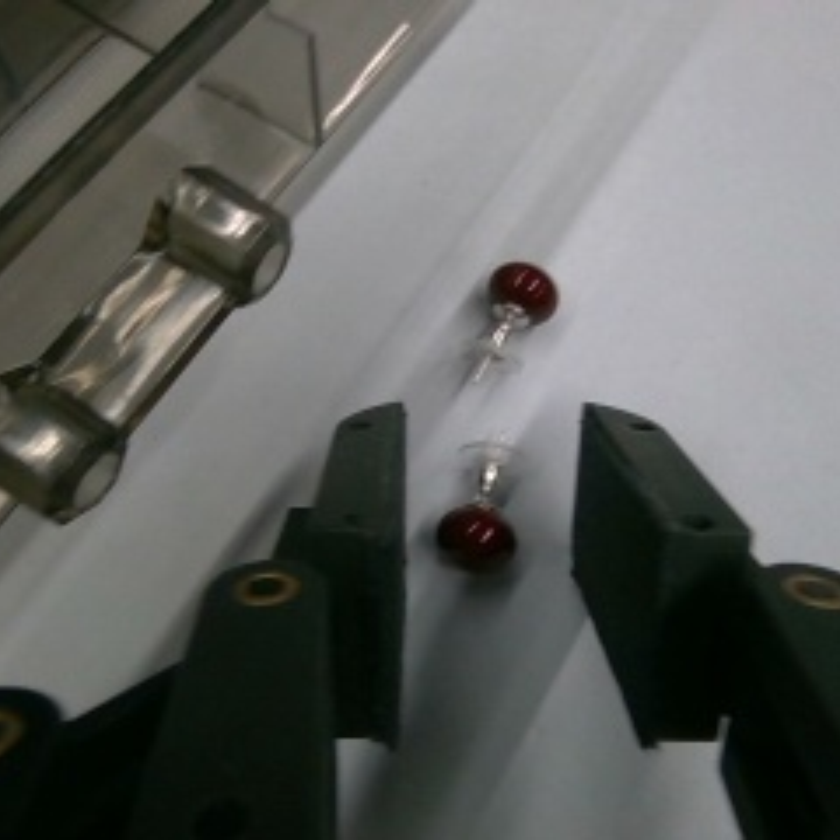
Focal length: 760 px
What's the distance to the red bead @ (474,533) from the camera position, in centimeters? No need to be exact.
About 10 centimeters
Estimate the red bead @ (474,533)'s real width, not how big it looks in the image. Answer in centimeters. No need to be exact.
About 1 centimeter
